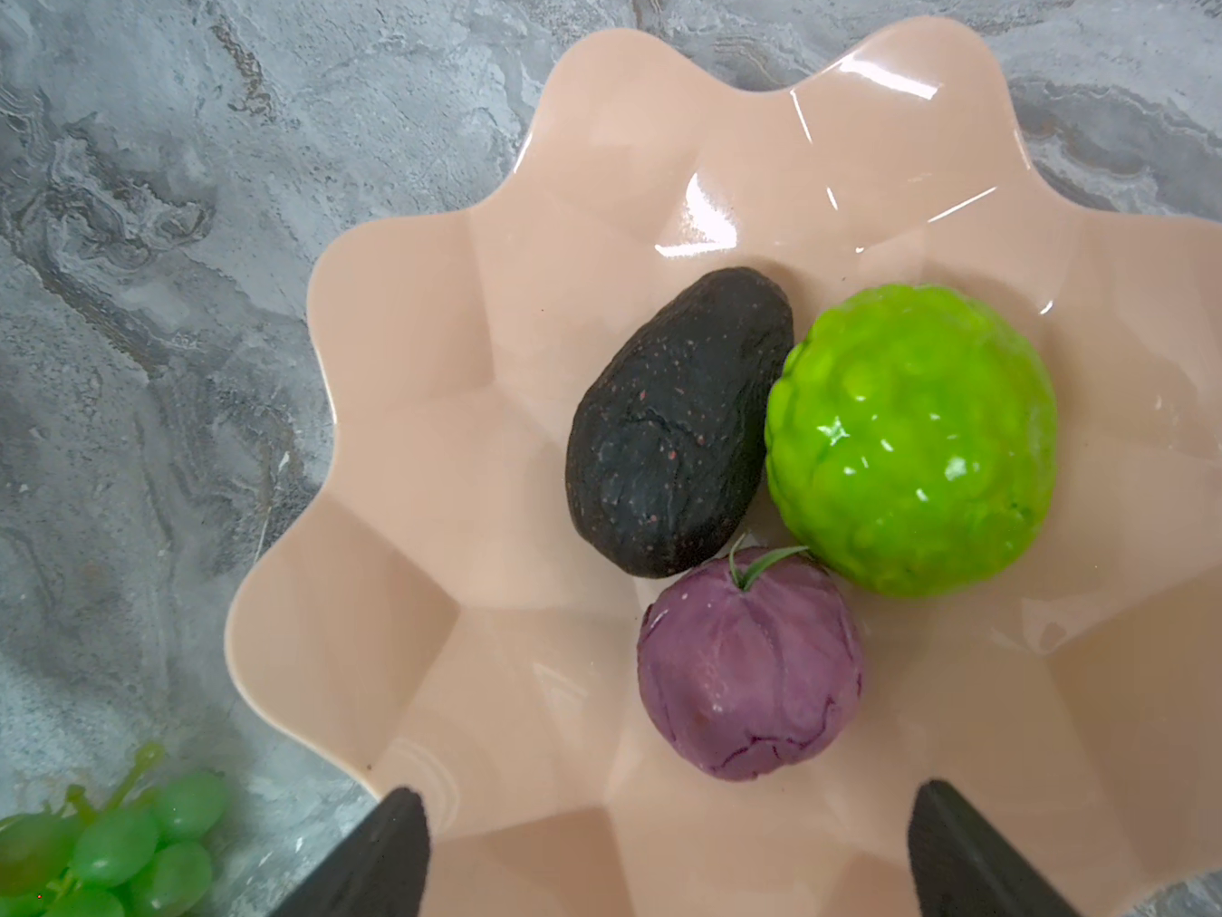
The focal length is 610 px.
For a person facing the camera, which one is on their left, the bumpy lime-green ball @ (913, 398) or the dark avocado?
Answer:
the bumpy lime-green ball
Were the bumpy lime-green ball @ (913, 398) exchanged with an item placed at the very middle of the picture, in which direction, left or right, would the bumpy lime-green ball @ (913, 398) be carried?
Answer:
left
